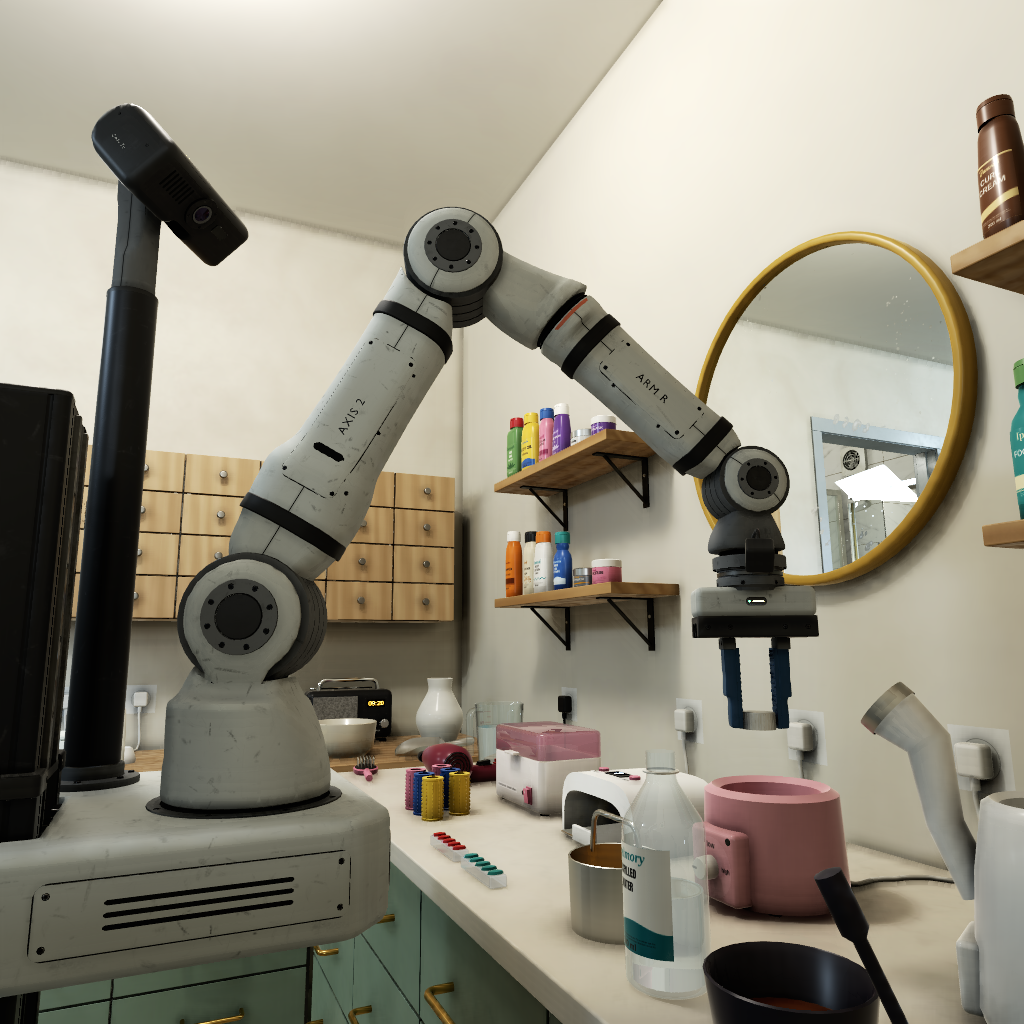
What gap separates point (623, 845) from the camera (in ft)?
2.127

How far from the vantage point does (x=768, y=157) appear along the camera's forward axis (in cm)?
133.6

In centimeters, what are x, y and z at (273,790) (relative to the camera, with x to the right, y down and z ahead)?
(-19.7, 23.0, 62.3)

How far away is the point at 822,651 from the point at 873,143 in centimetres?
76.9

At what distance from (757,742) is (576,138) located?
160.6 centimetres

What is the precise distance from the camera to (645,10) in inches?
67.33

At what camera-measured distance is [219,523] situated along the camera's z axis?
2112 mm

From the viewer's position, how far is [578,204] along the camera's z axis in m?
1.992

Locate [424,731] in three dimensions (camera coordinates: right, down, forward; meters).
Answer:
(-0.247, 0.620, 2.126)

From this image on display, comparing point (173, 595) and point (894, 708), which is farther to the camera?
point (173, 595)

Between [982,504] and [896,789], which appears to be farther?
[896,789]

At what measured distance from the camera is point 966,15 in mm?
1004

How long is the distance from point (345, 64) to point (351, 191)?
21.09 inches

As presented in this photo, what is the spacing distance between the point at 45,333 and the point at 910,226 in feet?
7.306

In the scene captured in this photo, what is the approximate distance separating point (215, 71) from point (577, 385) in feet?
3.926

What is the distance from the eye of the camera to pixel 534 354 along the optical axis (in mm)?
2181

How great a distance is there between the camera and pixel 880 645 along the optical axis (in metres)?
1.060

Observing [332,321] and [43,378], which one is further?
[332,321]

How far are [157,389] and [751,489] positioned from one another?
2073 millimetres

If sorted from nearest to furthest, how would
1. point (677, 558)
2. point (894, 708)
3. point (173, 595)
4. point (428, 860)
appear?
1. point (894, 708)
2. point (428, 860)
3. point (677, 558)
4. point (173, 595)

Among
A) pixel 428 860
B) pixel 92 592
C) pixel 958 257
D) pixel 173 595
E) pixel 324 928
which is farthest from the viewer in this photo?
pixel 173 595

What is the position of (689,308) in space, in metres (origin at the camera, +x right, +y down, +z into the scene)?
(0.358, -0.410, 1.518)

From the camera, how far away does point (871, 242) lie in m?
1.088
